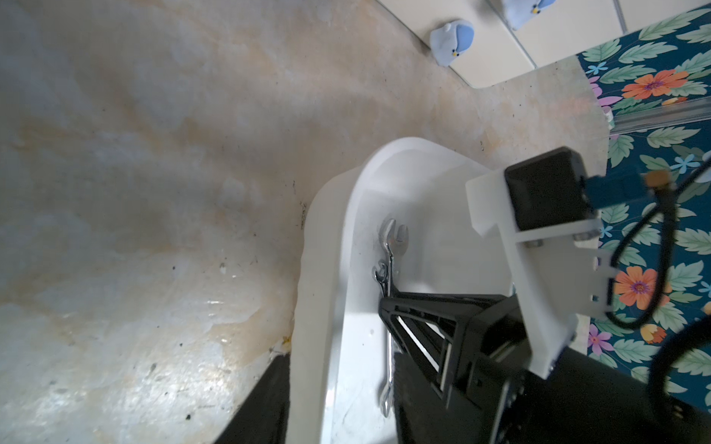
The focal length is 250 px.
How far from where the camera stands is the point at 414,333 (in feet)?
0.55

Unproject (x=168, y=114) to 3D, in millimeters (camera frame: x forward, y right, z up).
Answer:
(120, -91, 49)

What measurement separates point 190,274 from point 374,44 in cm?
19.2

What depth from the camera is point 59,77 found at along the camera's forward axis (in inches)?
3.86

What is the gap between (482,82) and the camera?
0.26 metres

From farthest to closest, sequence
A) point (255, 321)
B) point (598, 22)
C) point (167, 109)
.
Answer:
1. point (598, 22)
2. point (255, 321)
3. point (167, 109)

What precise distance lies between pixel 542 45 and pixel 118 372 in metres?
0.34

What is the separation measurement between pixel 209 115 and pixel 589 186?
0.575 ft

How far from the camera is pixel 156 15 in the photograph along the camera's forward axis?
0.12 metres

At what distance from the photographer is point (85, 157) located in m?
0.10

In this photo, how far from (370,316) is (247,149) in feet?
0.46

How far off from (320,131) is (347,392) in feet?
0.57

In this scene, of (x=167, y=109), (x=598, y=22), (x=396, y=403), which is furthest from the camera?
(x=598, y=22)

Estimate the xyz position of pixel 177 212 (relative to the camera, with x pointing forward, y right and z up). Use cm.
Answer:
(12.3, -8.9, 0.4)

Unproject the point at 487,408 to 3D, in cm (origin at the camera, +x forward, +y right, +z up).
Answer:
(10.6, 5.4, -7.2)

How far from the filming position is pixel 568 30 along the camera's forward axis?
0.627 feet

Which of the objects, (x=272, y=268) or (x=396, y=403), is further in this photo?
(x=272, y=268)

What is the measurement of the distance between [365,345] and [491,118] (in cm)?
27.3

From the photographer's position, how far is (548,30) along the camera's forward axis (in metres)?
0.19

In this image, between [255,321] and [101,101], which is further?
[255,321]

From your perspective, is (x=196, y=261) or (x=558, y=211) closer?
(x=558, y=211)

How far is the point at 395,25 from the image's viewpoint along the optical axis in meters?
0.20

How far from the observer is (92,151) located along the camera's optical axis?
0.10 m
